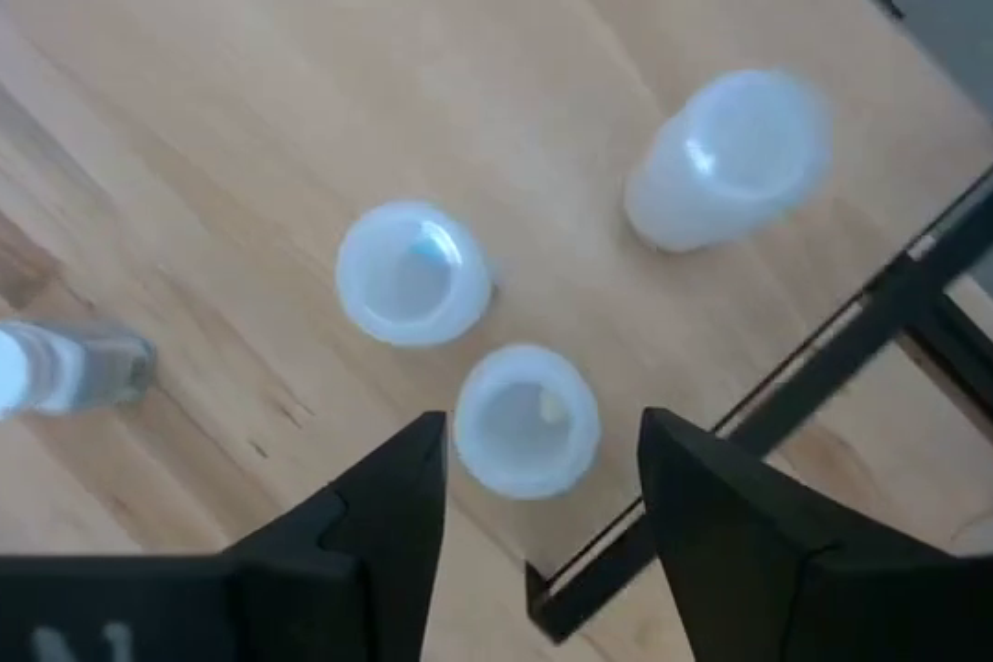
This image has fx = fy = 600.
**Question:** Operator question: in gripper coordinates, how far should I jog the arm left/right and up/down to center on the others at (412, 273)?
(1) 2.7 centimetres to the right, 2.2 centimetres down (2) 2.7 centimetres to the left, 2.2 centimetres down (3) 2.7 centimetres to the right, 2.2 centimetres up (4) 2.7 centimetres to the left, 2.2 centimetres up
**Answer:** 4

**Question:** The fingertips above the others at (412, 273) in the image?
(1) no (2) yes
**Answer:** 1

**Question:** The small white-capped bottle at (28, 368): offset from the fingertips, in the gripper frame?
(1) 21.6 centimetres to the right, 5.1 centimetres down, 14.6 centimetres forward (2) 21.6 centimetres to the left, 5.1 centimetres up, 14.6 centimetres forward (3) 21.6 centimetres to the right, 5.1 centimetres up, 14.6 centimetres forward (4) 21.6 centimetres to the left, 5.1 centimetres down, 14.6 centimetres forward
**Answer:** 4

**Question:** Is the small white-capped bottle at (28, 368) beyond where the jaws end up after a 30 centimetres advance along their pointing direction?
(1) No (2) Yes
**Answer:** 1

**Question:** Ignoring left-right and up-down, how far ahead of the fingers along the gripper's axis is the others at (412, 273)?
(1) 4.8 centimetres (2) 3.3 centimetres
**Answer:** 2

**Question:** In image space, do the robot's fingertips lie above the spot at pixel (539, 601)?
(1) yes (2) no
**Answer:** 1

